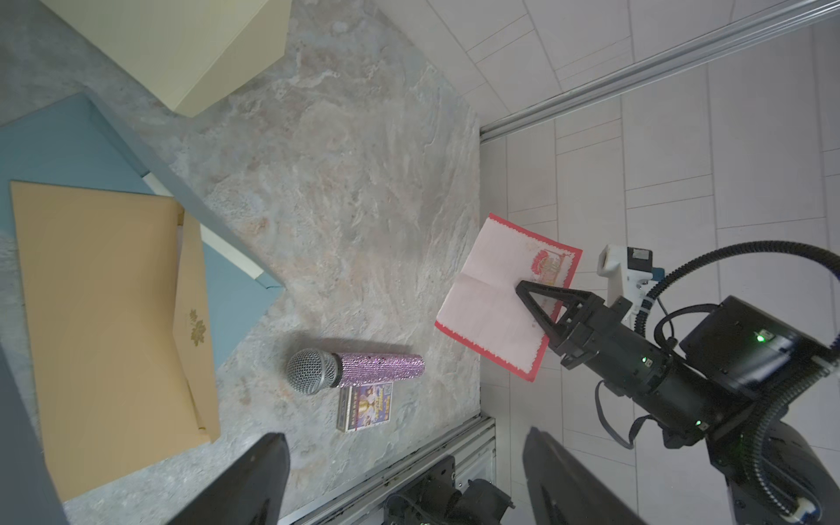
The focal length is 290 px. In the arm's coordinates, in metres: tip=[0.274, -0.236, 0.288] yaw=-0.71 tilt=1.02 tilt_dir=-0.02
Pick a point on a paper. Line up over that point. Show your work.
Paper: pixel (491, 309)
Going straight down, the gripper lands at: (172, 358)
Offset right in the image ≈ 0.287 m
Offset up in the image ≈ 0.039 m
Image right, in the arm's axes = (cos(yaw), sin(yaw)) = (cos(-0.71), sin(-0.71)) = (0.758, -0.652)
Image up, in the arm's axes = (-sin(yaw), cos(yaw)) = (0.652, 0.758)
Move = offset right × image right + offset up × image up = 0.287 × (0.758, -0.652) + 0.039 × (0.652, 0.758) = (0.243, -0.158) m
Goal = tip + move = (0.274, -0.236) + (0.243, -0.158) = (0.517, -0.394) m
Distance to move = √(0.243² + (-0.158)²) = 0.290 m
Lined up before moving (within 0.02 m)? 0.290 ≥ 0.02, so no
